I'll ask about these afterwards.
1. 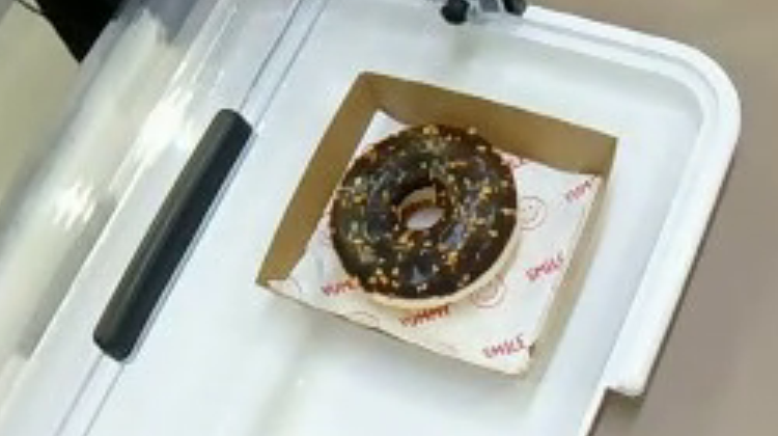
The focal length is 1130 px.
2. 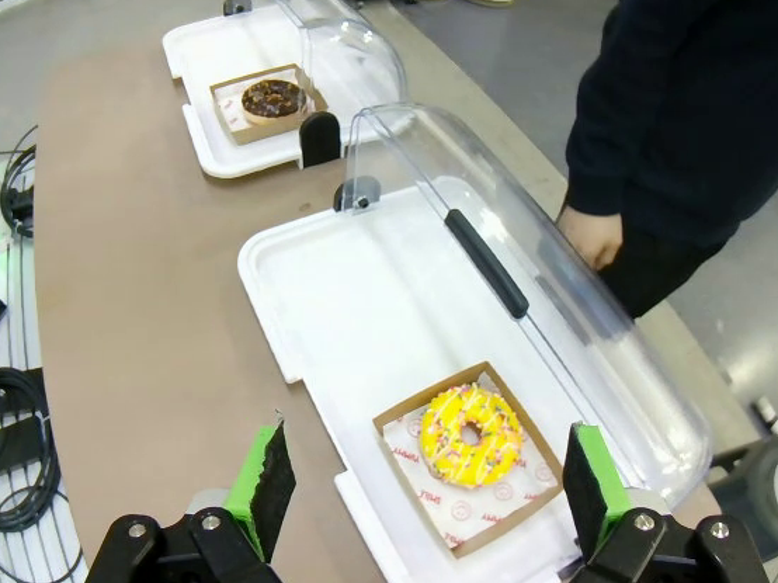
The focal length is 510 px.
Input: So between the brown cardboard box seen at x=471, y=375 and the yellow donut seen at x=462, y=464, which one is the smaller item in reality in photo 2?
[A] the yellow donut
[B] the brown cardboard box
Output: A
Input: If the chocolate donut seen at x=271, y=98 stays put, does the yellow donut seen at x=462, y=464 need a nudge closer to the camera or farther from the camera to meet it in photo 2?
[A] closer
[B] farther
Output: B
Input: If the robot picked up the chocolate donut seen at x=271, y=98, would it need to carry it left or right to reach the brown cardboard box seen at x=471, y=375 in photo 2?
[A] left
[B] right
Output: B
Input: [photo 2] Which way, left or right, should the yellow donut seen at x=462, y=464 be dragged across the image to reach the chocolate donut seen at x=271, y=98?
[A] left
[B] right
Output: A
